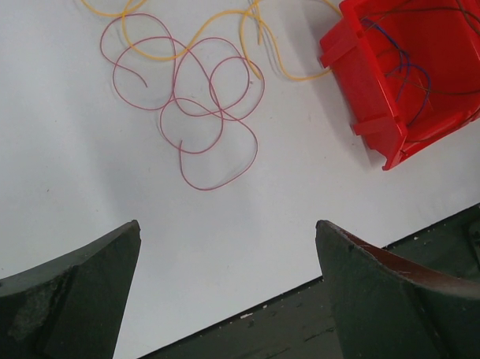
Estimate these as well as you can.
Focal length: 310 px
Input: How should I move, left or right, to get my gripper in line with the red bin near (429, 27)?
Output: Right
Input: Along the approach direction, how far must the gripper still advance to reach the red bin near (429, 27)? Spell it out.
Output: Twenty-seven centimetres
